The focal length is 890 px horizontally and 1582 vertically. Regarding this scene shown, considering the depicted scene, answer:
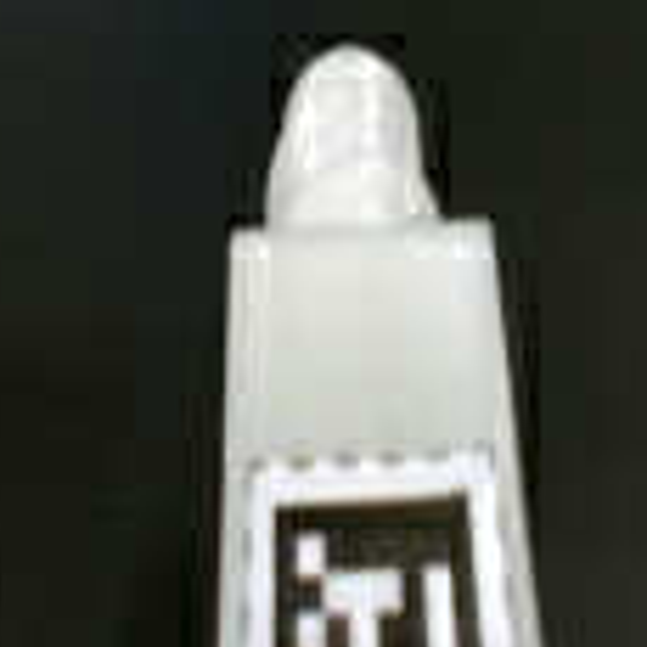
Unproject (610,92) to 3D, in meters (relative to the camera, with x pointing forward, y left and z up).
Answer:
(0.159, -0.051, 0.023)

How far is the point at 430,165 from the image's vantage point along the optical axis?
15.5 cm

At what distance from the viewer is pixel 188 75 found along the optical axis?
16.7 cm

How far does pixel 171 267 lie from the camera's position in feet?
0.488

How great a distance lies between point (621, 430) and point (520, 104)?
43 millimetres

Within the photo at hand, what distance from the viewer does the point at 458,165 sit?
0.154 m

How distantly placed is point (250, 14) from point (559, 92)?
59 millimetres

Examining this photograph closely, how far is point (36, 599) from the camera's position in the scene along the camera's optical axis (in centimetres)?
12.5

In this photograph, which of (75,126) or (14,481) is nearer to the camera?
(14,481)

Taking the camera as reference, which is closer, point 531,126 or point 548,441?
point 548,441

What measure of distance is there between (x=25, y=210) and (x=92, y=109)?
0.057 feet

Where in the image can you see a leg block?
(374, 497)

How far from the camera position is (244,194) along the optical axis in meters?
0.155

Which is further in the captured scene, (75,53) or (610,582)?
(75,53)

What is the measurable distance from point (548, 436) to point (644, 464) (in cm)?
1.4

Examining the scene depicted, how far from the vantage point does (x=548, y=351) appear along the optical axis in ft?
0.451

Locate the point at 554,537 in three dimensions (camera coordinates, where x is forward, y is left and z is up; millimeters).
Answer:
(124, -32, -17)

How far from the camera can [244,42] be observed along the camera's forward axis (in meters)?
0.170
